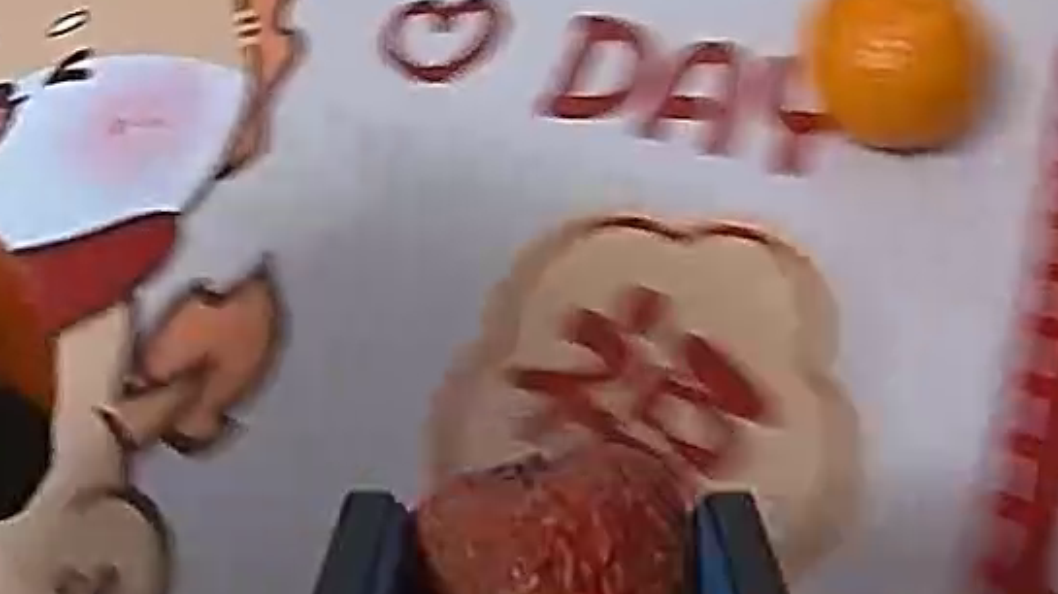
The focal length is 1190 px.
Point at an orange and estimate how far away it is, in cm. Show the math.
Position in the image: (892, 41)
Edges: (806, 57), (987, 57)
Span in pixels = 987 - 806 = 181 px
Actual span ~ 3.9 cm
Depth = focal length * actual span / span in pixels = 1190 * 3.9 / 181 = 25.6 cm
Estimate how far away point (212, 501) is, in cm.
23.3
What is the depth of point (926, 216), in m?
0.246
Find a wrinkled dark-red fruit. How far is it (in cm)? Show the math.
Position in the image: (558, 565)
Edges: (414, 584), (688, 584)
Span in pixels = 688 - 414 = 274 px
Actual span ~ 2.6 cm
Depth = focal length * actual span / span in pixels = 1190 * 2.6 / 274 = 11.3 cm
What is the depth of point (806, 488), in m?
0.219
